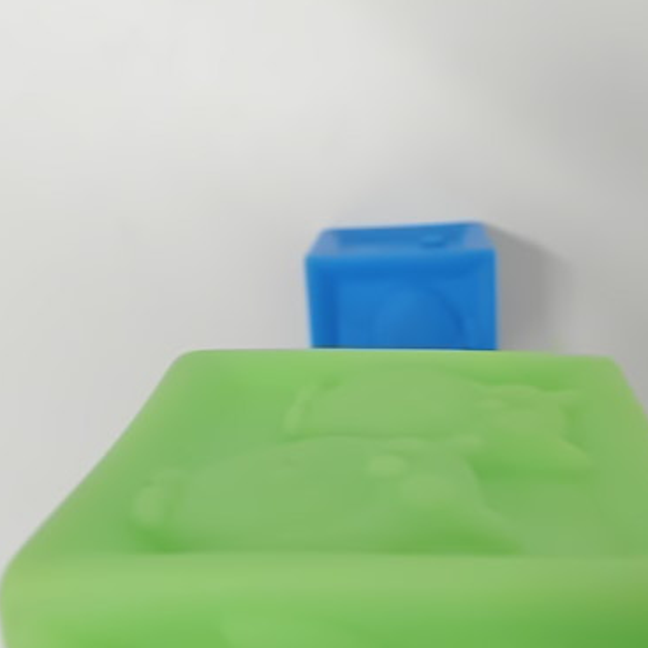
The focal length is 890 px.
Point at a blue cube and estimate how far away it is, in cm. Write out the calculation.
Location: (395, 286)
Edges: (307, 285), (495, 285)
Size in pixels = 495 − 307 = 188 px
True size ≈ 5.3 cm
Depth = focal length × true size ÷ size in pixels = 890 × 5.3 ÷ 188 = 25.1 cm
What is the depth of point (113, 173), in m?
0.293
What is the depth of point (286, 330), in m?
0.308
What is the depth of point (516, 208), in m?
0.297
